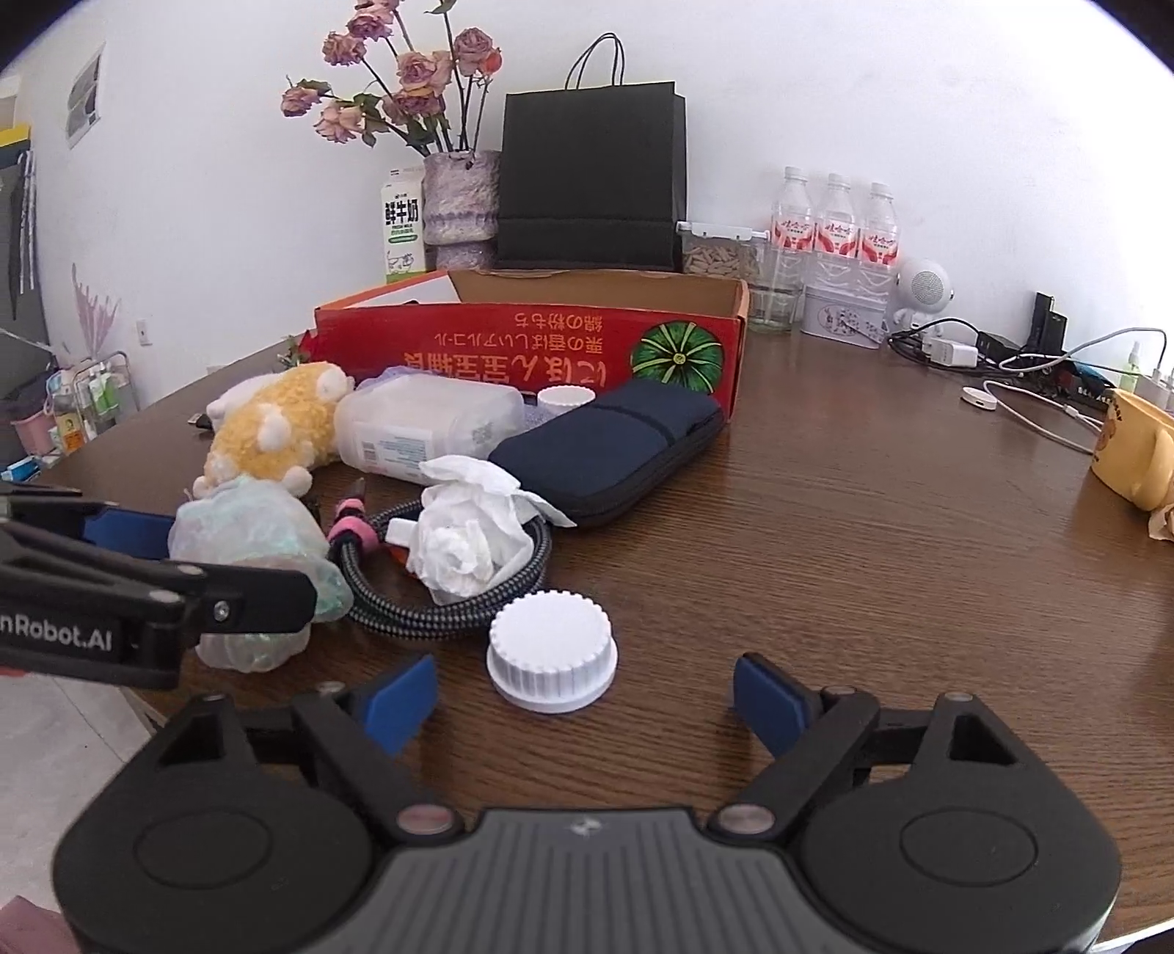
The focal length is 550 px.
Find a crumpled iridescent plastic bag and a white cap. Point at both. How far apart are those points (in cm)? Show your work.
Crumpled iridescent plastic bag: pixel (249, 530), depth ≈ 14.6 cm
White cap: pixel (550, 650), depth ≈ 16.2 cm
Gap in the image plane ≈ 10.1 cm
Depth gap = 16.2 - 14.6 = 1.6 cm
Total distance = sqrt(gap in the image plane^2 + depth gap^2) = sqrt(10.1^2 + 1.6^2) = 10.2 cm
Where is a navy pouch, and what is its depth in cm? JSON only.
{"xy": [617, 448], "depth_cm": 25.3}
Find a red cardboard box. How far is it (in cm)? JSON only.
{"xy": [529, 346], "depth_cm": 35.4}
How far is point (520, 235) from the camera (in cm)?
69.8
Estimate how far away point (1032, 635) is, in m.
0.178
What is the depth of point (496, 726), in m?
0.157
